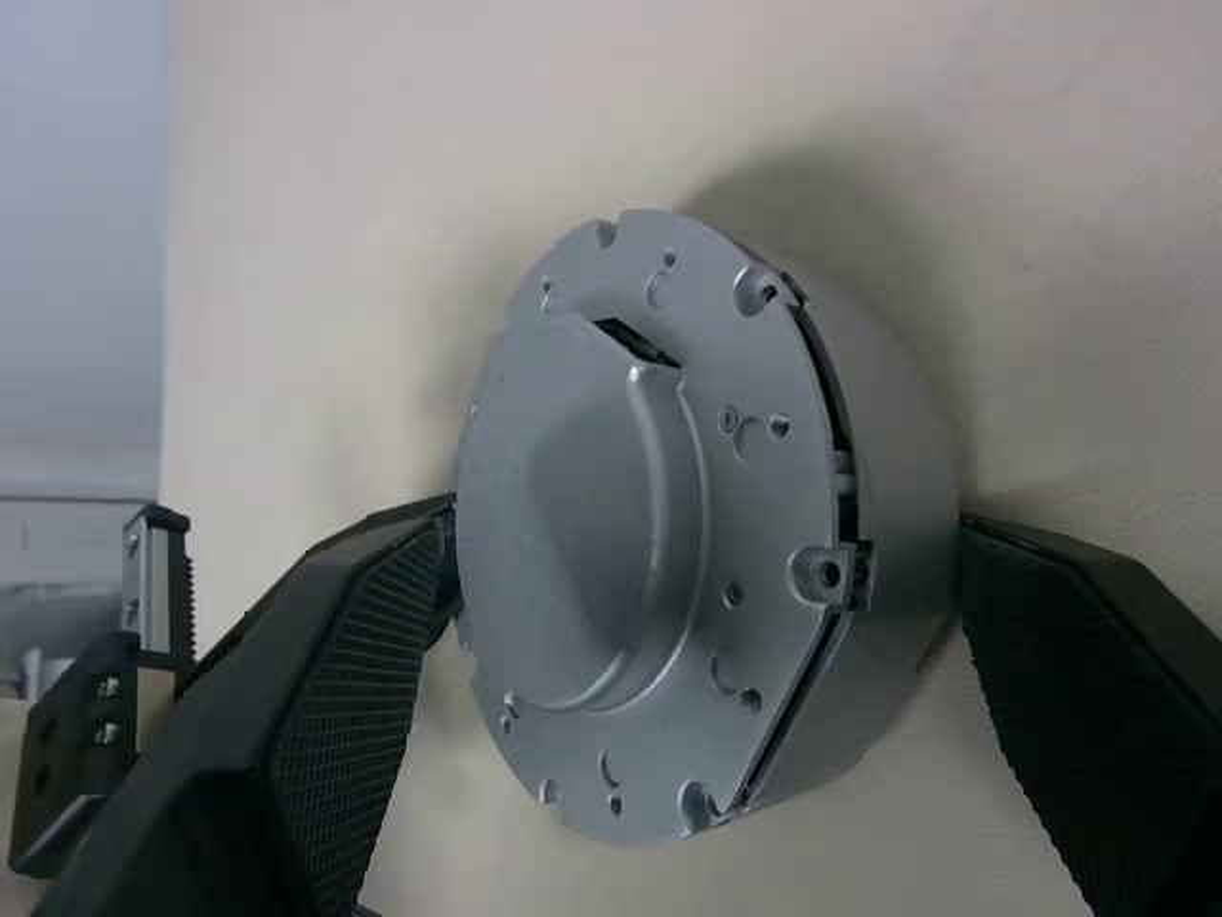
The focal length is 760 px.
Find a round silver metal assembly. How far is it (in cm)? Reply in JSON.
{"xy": [711, 505], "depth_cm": 8.8}
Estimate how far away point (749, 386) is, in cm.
8.4
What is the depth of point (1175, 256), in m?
0.08
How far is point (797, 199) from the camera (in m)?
0.12
